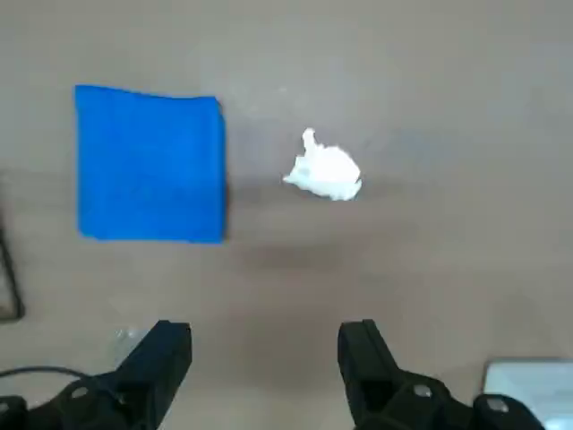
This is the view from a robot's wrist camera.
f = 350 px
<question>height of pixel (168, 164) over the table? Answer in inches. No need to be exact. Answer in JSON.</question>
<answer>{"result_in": 1}</answer>
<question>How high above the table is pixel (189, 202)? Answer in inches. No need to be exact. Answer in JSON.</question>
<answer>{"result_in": 1}</answer>
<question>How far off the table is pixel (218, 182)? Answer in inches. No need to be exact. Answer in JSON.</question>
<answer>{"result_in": 1}</answer>
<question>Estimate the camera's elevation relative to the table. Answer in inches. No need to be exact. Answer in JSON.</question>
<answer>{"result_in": 18}</answer>
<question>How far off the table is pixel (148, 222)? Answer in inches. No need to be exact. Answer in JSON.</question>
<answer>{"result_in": 1}</answer>
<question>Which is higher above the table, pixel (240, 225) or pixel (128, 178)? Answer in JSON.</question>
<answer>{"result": "pixel (128, 178)"}</answer>
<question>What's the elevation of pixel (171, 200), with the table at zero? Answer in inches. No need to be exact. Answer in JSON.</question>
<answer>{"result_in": 1}</answer>
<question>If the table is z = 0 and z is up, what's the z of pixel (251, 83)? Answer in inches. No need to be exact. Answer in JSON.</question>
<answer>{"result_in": 0}</answer>
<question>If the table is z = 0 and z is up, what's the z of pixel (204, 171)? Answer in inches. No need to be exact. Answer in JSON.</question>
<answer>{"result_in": 1}</answer>
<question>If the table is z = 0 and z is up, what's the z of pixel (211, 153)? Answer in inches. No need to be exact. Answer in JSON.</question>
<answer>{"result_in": 1}</answer>
